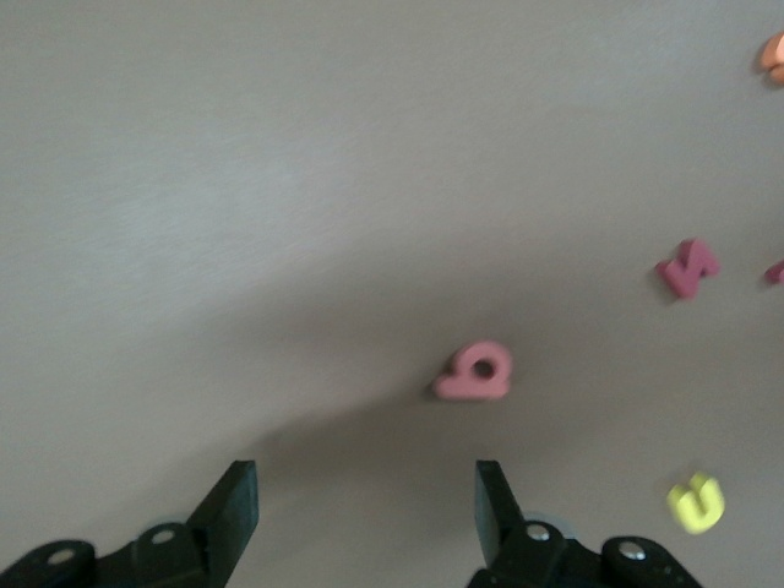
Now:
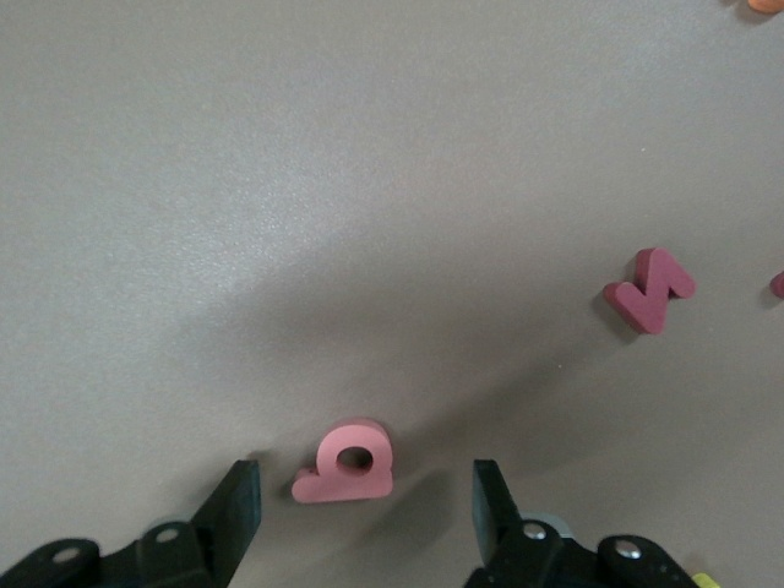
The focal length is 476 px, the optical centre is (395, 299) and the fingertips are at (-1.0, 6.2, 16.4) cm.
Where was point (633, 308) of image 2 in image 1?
[677, 280]
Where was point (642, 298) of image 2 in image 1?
[683, 274]
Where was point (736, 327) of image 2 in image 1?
[743, 301]
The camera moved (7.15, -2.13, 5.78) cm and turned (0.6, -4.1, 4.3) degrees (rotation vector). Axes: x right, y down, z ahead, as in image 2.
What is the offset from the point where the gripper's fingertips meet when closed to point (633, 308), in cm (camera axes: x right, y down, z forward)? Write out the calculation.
Same point in image 1: (677, 280)
Lens distortion: small
Corrected for the turn = (677, 280) rotated by (-0.6, 4.1, -4.3) degrees = (723, 261)
Parallax in x = 723 - 633 = 90 px
Pixels from centre = 723 - 395 = 328 px
Depth = (focal length * move right - pixels from centre * move ahead) / parallax = (476 * 7.15 - 328 * 5.78) / 90 = (3403.4 - 1895.84) / 90 = 1507.56 / 90 = 16.8 cm
Right of the camera = (x - centre x) * depth / focal length = (633 - 395) * 16.8 / 476 = 8.4 cm
Down from the camera = (y - centre y) * depth / focal length = (308 - 299) * 16.8 / 476 = 0.3 cm
Offset = (right, down, depth) - fingertips = (8.4, 0.3, 16.8) - (-1.0, 6.2, 16.4) = (9.4, -5.9, 0.4) cm
If I closed now, would that point be between the fingertips? no
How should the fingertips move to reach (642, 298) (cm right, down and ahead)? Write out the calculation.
Same point in image 1: (683, 274)
Lens distortion: small
Corrected for the turn = (683, 274) rotated by (-0.6, 4.1, -4.3) degrees = (729, 254)
Parallax in x = 729 - 642 = 87 px
Pixels from centre = 729 - 395 = 334 px
Depth = (focal length * move right - pixels from centre * move ahead) / parallax = (476 * 7.15 - 334 * 5.78) / 87 = (3403.4 - 1930.52) / 87 = 1472.88 / 87 = 16.9 cm
Right of the camera = (x - centre x) * depth / focal length = (642 - 395) * 16.9 / 476 = 8.8 cm
Down from the camera = (y - centre y) * depth / focal length = (298 - 299) * 16.9 / 476 = 0.0 cm
Offset = (right, down, depth) - fingertips = (8.8, 0.0, 16.9) - (-1.0, 6.2, 16.4) = (9.8, -6.2, 0.5) cm
If I closed now, would that point be between the fingertips? no
